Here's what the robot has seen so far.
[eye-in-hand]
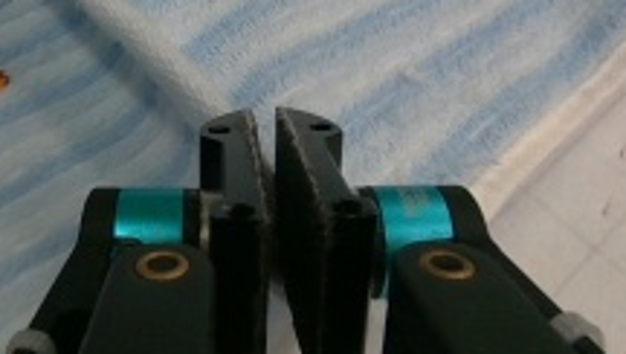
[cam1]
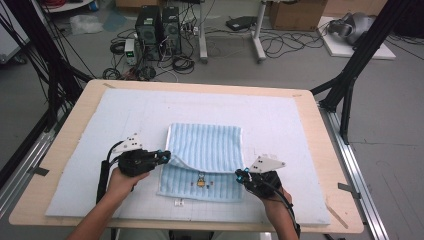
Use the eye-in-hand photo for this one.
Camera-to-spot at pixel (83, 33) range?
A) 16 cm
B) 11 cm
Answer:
A
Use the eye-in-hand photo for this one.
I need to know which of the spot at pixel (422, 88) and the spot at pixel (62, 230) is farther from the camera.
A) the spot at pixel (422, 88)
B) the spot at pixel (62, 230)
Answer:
A
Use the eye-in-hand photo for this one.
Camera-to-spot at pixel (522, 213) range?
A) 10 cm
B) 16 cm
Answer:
B
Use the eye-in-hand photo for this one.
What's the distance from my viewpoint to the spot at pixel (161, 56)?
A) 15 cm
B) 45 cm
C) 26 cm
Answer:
A
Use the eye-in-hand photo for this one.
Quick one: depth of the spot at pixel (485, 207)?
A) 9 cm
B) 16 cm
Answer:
B
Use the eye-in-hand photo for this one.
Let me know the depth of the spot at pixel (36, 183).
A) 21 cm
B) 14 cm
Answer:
B
